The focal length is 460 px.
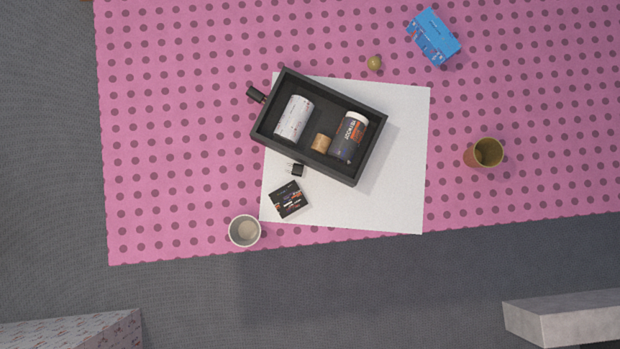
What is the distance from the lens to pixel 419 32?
1.24 m

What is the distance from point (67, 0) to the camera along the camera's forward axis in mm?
2199

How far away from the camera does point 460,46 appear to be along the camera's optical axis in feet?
4.03

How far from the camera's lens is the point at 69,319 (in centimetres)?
195.5

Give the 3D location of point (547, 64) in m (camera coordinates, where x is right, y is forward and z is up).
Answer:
(0.673, 1.311, 0.311)

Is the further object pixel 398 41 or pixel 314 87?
pixel 398 41

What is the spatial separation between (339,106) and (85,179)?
1.41m

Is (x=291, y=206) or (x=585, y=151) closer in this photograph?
(x=291, y=206)

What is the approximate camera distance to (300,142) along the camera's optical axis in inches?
49.14

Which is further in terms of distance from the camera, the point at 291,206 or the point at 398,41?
the point at 398,41

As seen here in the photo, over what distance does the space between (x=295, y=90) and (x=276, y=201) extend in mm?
307

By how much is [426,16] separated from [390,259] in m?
1.23

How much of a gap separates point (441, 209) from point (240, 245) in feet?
1.78

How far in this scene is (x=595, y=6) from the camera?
1336 mm

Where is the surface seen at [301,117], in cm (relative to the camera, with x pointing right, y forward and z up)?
(-2.1, 119.3, 14.6)

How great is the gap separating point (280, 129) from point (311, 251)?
106.7cm

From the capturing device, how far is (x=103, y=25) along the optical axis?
125.5 cm

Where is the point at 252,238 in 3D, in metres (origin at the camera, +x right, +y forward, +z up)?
(-0.148, 1.205, -0.166)

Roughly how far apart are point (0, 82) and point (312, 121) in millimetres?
1710

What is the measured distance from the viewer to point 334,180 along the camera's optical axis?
1.25 m

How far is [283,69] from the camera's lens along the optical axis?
3.910ft
